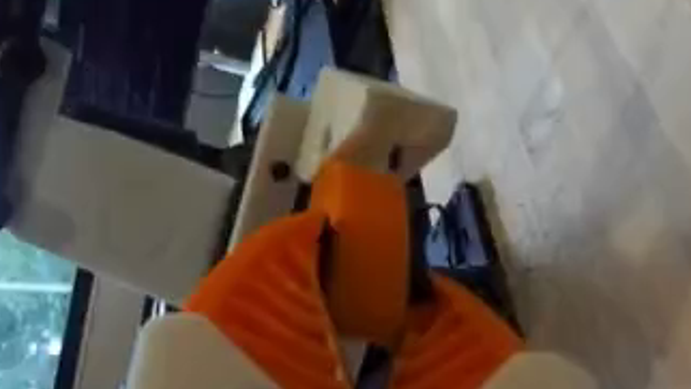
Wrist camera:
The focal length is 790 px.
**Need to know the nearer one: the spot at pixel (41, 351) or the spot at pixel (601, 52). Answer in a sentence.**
I'd say the spot at pixel (601, 52).

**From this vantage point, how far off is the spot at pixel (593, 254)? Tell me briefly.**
Roughly 405 mm.

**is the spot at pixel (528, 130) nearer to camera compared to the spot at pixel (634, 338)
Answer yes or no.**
No

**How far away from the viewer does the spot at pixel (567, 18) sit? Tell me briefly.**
Depth: 474 mm.

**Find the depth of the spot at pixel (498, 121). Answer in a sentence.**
Its depth is about 535 mm.

